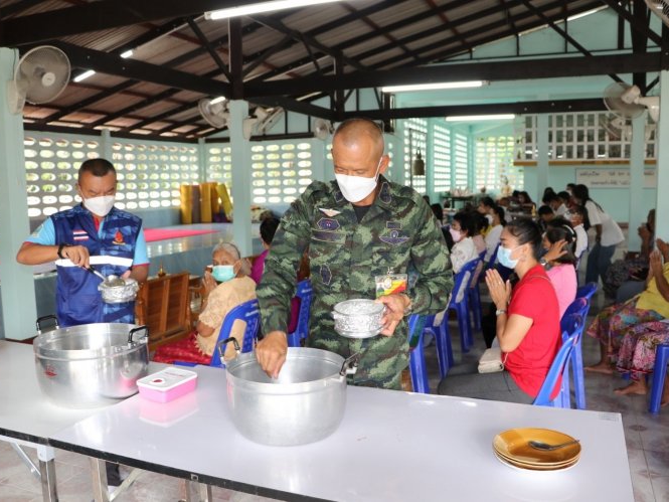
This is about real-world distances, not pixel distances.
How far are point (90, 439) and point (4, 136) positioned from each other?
4261mm

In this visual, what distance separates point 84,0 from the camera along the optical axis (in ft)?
25.0

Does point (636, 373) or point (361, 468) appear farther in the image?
point (636, 373)

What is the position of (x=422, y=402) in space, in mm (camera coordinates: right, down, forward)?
(257, 447, 1779)

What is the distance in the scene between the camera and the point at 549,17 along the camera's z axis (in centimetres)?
1324

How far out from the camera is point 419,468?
140 cm

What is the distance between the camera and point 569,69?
7824 mm

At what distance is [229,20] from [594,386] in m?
6.44

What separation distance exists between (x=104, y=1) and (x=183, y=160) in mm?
12560

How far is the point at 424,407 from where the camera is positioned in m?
1.74

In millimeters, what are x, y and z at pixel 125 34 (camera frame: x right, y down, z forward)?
(-2983, -3083, 8587)

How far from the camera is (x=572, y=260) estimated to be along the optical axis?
4006mm

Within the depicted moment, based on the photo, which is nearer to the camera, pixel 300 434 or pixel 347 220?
pixel 300 434

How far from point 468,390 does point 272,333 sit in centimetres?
163

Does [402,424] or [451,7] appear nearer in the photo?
[402,424]

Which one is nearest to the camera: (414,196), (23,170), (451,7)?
(414,196)

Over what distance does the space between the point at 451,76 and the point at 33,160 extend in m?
9.23

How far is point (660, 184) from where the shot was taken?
6460mm

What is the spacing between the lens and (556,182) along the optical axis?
16.4 meters

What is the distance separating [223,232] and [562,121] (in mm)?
8830

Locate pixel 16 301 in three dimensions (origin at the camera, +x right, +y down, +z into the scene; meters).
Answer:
(-2.72, 0.43, 5.14)

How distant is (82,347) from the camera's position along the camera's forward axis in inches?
82.4

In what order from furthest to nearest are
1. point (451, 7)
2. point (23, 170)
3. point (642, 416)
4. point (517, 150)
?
point (517, 150) > point (451, 7) > point (23, 170) > point (642, 416)
